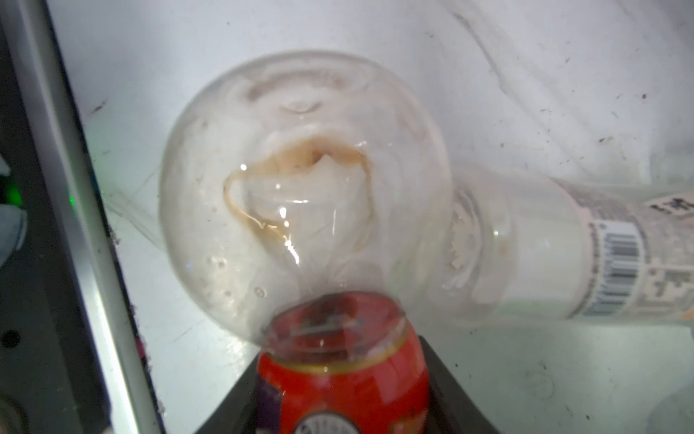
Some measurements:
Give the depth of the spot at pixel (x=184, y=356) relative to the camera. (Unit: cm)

10.3 cm

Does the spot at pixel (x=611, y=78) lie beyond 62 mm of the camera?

Yep

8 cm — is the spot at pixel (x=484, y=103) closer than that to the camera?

Nope

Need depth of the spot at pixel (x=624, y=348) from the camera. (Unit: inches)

5.5 in

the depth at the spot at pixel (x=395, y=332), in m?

0.065 m

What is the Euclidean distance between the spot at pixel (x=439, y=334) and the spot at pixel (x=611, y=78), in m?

0.174 m

